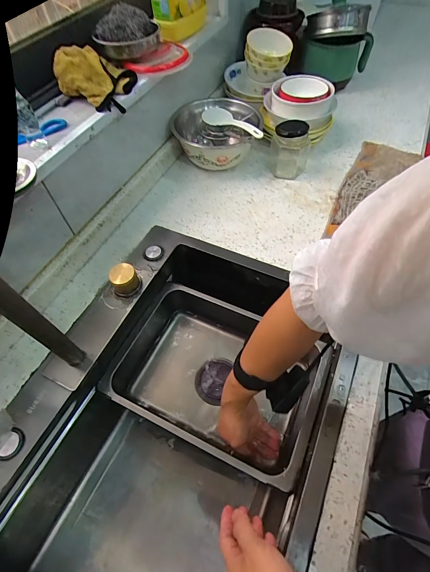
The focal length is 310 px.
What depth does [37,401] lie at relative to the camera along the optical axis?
0.464 meters

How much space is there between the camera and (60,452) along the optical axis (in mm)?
564

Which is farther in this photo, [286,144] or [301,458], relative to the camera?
[286,144]

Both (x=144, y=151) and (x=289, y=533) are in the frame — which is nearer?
(x=289, y=533)

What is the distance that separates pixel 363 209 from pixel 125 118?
1.645ft

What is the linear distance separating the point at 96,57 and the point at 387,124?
30.95 inches

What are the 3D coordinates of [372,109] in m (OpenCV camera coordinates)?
(0.476, -0.534, 0.930)

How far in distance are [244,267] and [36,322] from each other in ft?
1.180

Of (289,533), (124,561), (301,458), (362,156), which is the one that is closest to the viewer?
(289,533)

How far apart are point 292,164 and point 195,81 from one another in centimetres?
32.0

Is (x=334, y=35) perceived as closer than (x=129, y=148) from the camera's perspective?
No

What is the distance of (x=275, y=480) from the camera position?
0.436m

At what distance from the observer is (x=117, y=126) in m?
0.573

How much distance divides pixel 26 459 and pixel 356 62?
1.295m

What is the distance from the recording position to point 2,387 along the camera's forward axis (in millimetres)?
475

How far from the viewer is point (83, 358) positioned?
495 mm

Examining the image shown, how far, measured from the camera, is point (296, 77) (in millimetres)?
770

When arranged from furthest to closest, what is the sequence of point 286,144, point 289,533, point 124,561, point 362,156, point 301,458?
1. point 362,156
2. point 286,144
3. point 124,561
4. point 301,458
5. point 289,533

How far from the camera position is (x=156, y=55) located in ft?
2.020

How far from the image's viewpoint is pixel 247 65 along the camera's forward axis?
31.30 inches

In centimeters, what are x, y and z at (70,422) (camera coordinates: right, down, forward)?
(-22.8, 21.5, 48.4)

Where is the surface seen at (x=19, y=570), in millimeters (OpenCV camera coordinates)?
(-325, 472, 510)

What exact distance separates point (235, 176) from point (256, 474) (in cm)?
60.9
